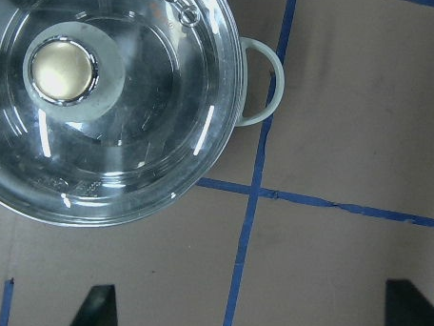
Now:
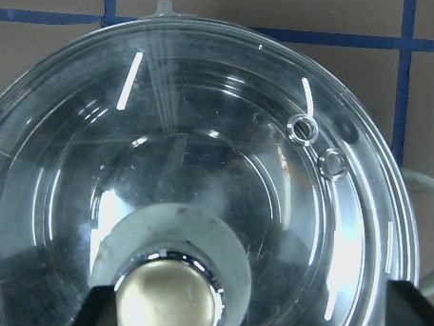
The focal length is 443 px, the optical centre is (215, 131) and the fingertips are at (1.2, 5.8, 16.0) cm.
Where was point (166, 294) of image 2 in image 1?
[63, 59]
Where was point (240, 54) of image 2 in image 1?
out of view
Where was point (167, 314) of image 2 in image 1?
[62, 71]
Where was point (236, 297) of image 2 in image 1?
[113, 86]
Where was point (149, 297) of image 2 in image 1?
[53, 60]
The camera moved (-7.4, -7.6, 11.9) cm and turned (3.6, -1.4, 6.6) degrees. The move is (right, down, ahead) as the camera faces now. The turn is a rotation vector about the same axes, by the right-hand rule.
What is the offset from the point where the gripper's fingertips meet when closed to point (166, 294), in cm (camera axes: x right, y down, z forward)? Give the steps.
Match in image 1: (63, 59)
Lens distortion: small
Without the rotation = (63, 59) rotated by (-3.6, 1.4, -6.6) degrees = (70, 105)
Disparity in y = 105 - 294 = -189 px
Pixels from centre = 105 - 131 = -26 px
Depth = (focal length * move down - pixels from centre * move ahead) / disparity = (443 * (-7.6) - (-26) * 11.9) / (-189) = (-3366.8 - (-309.4)) / (-189) = -3057.4 / (-189) = 16.2 cm
Right of the camera = (x - centre x) * depth / focal length = (166 - 215) * 16.2 / 443 = -1.8 cm
Down from the camera = (y - centre y) * depth / focal length = (294 - 131) * 16.2 / 443 = 6.0 cm
From the fingertips = (right, down, depth) - fingertips = (-1.8, 6.0, 16.2) - (1.2, 5.8, 16.0) = (-3.0, 0.2, 0.2) cm
Between the fingers? maybe
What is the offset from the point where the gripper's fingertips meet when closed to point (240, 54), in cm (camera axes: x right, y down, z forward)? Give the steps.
Match in image 1: out of view, so can't triangulate
Estimated depth ≈ 23.0 cm
Right of the camera = (x - centre x) * depth / focal length = (240 - 215) * 23.0 / 443 = 1.3 cm
Down from the camera = (y - centre y) * depth / focal length = (54 - 131) * 23.0 / 443 = -4.0 cm
From the fingertips = (right, down, depth) - fingertips = (1.3, -4.0, 23.0) - (1.2, 5.8, 16.0) = (0.1, -9.8, 7.0) cm
Between the fingers? no
